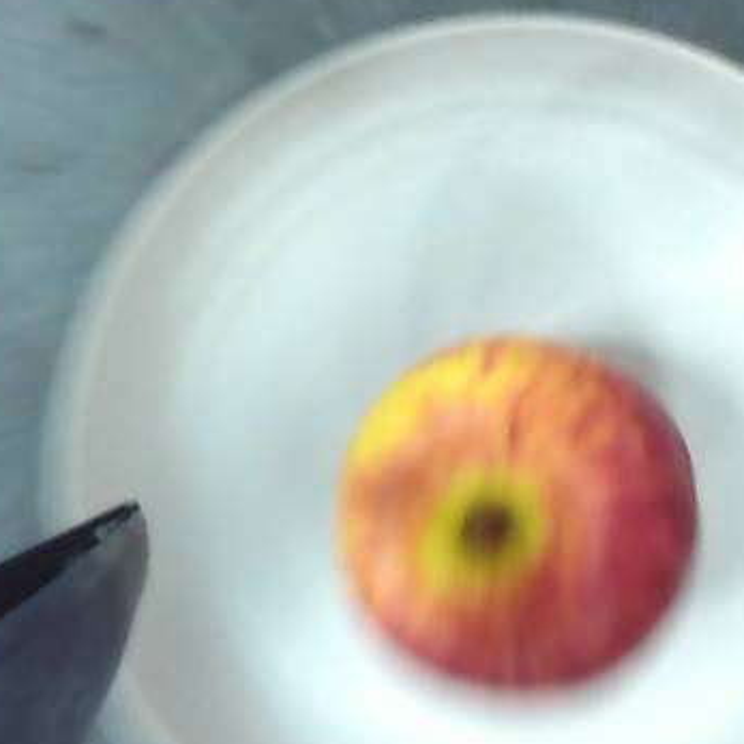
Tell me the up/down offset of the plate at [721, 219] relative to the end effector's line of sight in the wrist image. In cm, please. up 1.8 cm
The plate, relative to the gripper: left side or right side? right
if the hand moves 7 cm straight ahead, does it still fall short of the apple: no
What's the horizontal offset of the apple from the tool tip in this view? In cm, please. right 0.3 cm
